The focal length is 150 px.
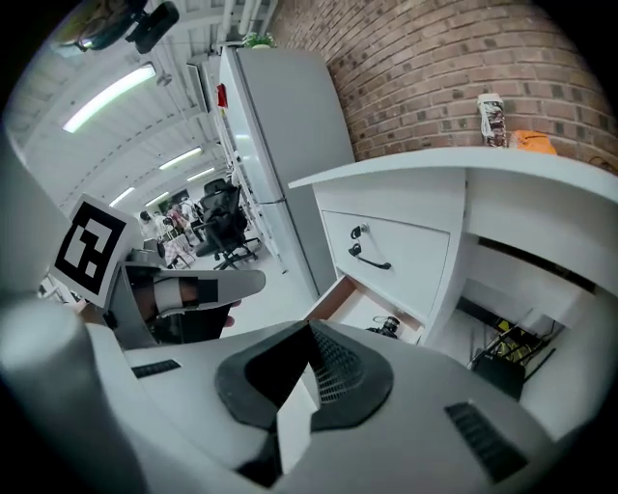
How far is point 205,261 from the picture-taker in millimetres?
2440

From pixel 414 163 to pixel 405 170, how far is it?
0.071 metres

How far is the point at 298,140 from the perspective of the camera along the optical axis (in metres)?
0.584

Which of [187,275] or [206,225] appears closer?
[187,275]

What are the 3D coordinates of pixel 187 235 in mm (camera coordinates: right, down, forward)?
(-2705, -270, 2709)

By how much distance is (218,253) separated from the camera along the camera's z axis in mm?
1496

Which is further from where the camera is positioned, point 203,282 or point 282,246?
point 282,246

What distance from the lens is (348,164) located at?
29.27 inches

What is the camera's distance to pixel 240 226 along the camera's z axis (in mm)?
1719

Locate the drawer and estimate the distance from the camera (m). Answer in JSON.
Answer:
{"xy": [352, 301], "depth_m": 0.498}

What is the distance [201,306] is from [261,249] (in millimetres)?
2074

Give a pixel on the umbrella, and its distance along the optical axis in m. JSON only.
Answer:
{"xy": [388, 327], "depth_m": 0.339}

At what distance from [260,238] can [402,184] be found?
230.9 centimetres

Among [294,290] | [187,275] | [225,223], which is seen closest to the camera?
[187,275]

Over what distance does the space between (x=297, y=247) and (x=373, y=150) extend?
0.684 m

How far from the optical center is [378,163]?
120mm

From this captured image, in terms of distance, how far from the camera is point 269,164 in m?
0.563

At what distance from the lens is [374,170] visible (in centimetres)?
12.9

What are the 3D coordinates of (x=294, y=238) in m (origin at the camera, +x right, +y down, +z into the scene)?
(-0.070, -0.046, 0.724)
